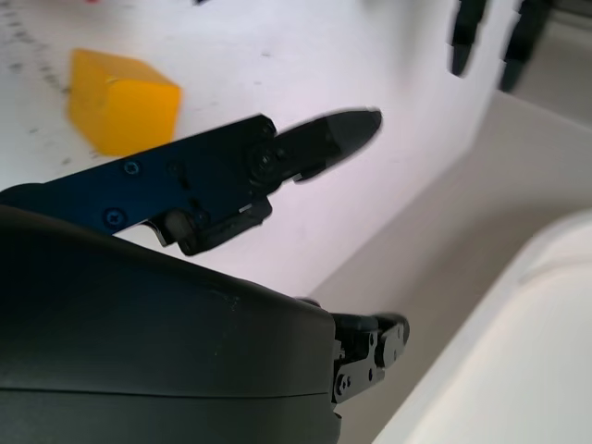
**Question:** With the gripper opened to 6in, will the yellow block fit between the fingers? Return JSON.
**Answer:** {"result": true}

